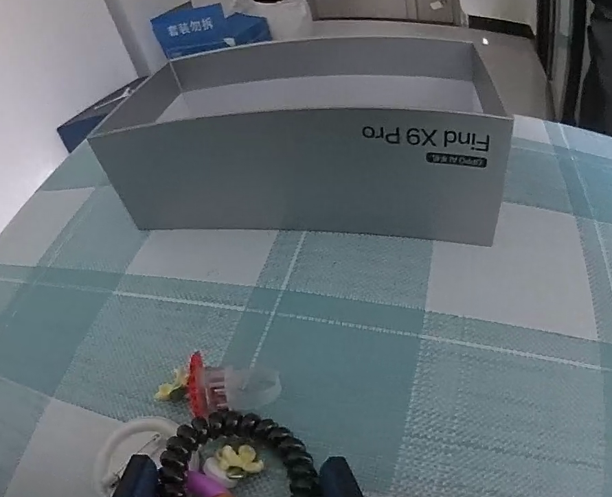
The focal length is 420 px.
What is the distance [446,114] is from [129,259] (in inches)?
6.34

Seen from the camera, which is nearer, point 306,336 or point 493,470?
point 493,470

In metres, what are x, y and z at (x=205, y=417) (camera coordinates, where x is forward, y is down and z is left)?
(0.123, 0.053, 0.032)

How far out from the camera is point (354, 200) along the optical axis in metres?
0.178

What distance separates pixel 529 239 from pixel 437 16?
2315 mm

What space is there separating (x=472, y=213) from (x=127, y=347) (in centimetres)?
15.4

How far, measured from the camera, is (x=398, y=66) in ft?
0.722

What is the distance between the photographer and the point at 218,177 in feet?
0.603

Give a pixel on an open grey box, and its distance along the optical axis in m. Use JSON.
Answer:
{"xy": [317, 154], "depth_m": 0.165}

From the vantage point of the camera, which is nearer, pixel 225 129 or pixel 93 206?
pixel 225 129

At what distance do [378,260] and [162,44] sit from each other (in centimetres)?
135.2

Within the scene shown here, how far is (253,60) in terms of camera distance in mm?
235

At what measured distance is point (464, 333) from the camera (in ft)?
0.481

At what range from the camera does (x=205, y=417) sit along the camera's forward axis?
0.123 m

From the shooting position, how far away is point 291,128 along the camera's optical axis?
15.9 centimetres

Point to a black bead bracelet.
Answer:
(237, 491)

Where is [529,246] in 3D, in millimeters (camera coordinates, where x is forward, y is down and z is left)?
(173, -7, -101)

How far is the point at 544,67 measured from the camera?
147.2 cm

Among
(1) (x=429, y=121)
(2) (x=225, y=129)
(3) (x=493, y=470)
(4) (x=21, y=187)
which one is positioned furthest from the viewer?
(4) (x=21, y=187)
